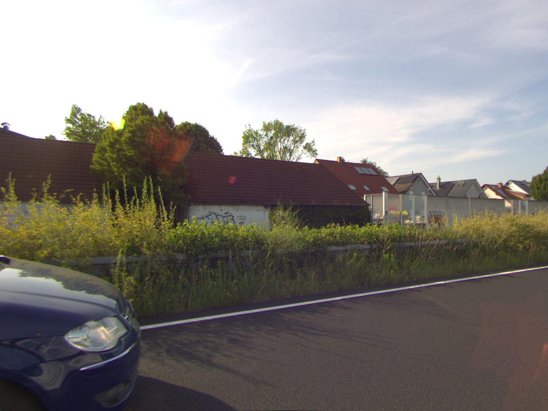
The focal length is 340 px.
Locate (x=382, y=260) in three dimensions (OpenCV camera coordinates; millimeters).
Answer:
(2476, 1200, 7614)

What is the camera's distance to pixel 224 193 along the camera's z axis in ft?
84.6

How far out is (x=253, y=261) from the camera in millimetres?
6600

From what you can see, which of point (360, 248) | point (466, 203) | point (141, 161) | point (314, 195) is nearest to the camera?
point (360, 248)

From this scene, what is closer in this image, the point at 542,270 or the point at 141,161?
the point at 542,270

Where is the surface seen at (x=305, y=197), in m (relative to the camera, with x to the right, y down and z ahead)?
(2.73, -0.70, 29.10)

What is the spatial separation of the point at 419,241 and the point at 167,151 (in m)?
18.7

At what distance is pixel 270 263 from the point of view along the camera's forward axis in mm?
6608

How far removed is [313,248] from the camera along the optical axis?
7.35 meters

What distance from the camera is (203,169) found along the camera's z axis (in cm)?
2657

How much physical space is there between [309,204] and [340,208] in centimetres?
300

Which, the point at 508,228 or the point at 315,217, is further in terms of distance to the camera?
the point at 315,217

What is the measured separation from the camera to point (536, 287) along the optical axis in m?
6.52

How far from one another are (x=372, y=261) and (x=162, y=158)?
18878 mm

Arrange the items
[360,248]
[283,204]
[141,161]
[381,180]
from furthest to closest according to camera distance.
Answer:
[381,180], [283,204], [141,161], [360,248]

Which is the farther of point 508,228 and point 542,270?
point 508,228

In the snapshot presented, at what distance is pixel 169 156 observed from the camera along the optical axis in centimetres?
2197

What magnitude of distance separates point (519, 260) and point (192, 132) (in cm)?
5261

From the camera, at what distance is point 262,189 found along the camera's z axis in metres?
27.6

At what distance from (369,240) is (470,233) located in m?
4.36

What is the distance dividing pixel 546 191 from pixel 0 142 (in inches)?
2702

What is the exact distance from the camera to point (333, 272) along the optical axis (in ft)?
22.5

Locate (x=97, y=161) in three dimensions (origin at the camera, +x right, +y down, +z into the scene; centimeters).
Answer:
(-1057, -252, 2067)
